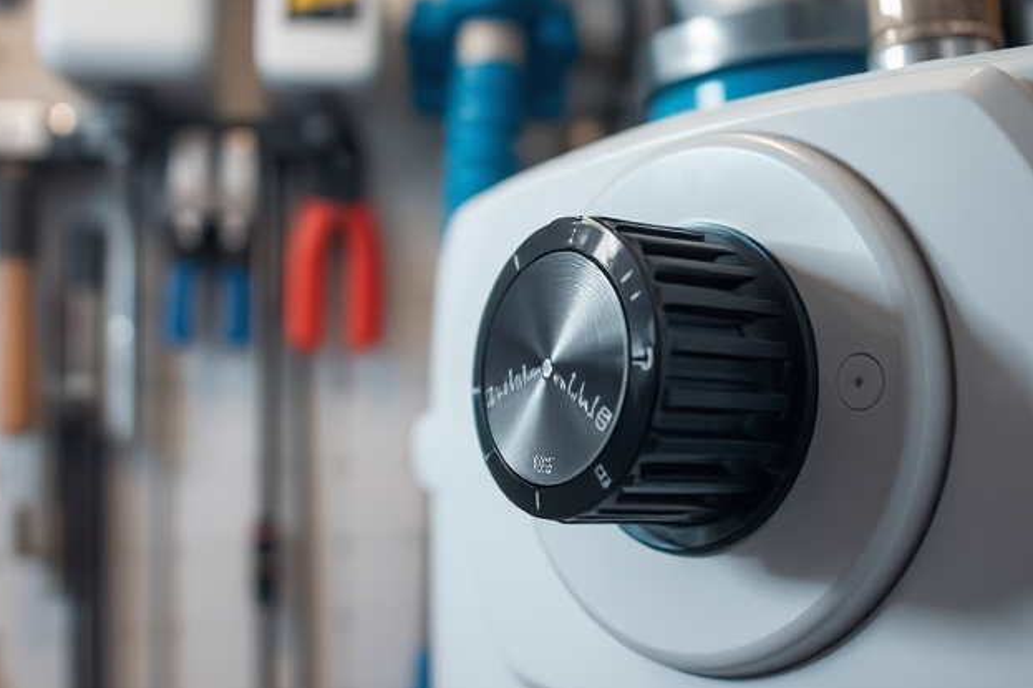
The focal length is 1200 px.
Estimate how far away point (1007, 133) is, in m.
0.25
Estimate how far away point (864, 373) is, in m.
0.26
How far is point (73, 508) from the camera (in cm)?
66.4
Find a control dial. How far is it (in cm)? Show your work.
Pixel: (645, 380)
Endpoints: (483, 315), (805, 448)
Span in the image = sqrt((805 - 483)^2 + (448 - 315)^2) = 348 px
True span: about 7.4 cm
Distance from the camera = focal length * true span / span in the image = 1200 * 7.4 / 348 = 25.5 cm
